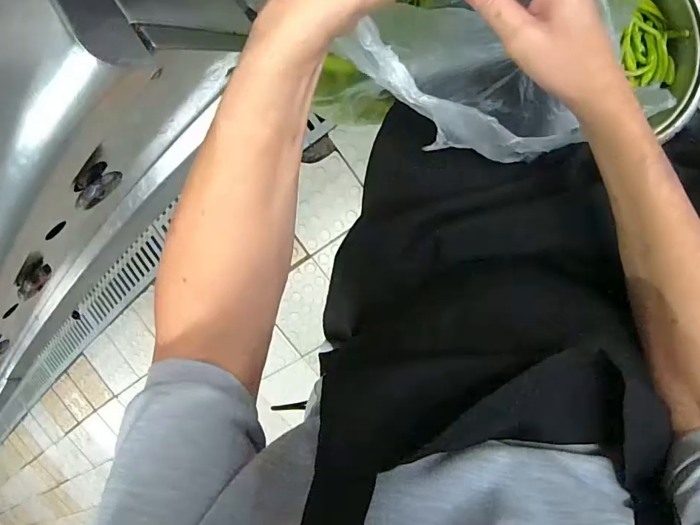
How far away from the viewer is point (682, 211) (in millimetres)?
228

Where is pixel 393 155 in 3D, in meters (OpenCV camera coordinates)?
(0.041, -0.102, 0.425)

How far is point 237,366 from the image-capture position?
0.280 m

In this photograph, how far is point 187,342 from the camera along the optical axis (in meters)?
0.263

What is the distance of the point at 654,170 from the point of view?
0.230 metres

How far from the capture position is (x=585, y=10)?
21.9 centimetres

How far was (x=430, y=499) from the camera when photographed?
7.48 inches

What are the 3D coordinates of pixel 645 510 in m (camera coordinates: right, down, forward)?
(0.179, 0.159, 0.208)

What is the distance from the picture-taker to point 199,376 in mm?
248

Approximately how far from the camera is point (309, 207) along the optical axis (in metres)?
1.062

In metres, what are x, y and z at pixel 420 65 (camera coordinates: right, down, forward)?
(0.057, -0.167, 0.355)

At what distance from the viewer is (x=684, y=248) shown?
225 mm
